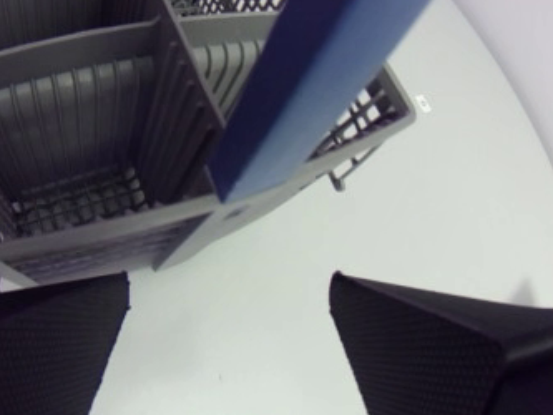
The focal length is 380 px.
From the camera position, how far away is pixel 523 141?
1.384ft

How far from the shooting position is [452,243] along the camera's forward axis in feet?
0.96

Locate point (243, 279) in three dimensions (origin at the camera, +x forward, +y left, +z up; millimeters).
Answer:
(207, 18, -40)

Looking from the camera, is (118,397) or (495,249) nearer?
(118,397)

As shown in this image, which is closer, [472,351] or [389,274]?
[472,351]

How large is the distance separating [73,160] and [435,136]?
302 mm

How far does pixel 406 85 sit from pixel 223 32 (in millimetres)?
260

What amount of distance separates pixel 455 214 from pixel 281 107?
29.3 cm

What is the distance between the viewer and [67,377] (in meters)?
0.07

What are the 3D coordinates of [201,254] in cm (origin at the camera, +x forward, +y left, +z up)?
(20.1, 4.0, -2.6)

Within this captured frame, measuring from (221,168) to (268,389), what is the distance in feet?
0.52

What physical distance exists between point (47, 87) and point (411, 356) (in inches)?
4.83

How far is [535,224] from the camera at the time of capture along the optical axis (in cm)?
37.3

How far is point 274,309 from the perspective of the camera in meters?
0.21

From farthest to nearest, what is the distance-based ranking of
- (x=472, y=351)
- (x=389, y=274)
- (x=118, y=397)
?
(x=389, y=274) → (x=118, y=397) → (x=472, y=351)

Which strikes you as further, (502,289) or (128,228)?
(502,289)

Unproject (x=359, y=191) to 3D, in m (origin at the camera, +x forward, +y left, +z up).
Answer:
(0.263, -0.059, 0.011)

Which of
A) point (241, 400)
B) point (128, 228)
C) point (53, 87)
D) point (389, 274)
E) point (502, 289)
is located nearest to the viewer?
point (128, 228)

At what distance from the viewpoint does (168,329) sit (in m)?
0.18

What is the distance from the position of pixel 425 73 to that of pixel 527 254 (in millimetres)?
224

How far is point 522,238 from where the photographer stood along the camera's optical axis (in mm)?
349

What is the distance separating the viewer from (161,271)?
0.618 feet

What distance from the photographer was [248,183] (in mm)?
79
